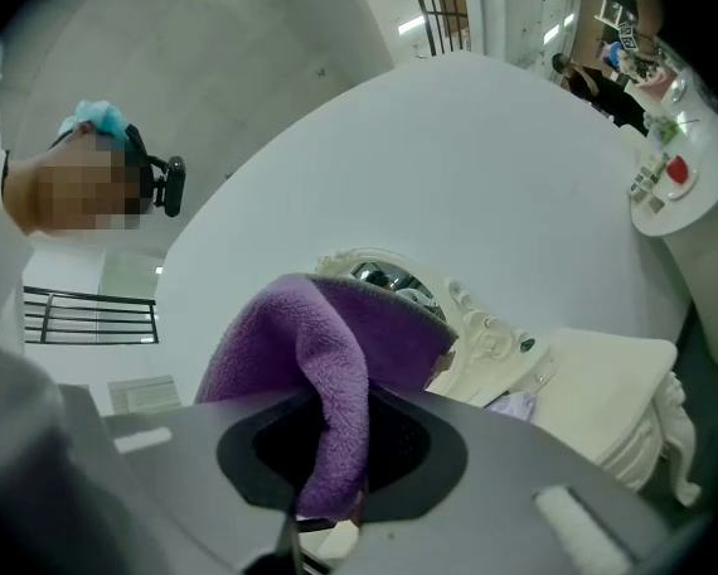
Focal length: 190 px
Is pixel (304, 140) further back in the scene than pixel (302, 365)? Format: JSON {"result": true}
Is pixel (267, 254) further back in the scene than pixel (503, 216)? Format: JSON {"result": true}
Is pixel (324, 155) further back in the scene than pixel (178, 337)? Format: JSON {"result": false}
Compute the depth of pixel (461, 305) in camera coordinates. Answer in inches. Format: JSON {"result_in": 24}
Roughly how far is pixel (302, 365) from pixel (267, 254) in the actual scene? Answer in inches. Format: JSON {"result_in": 41}
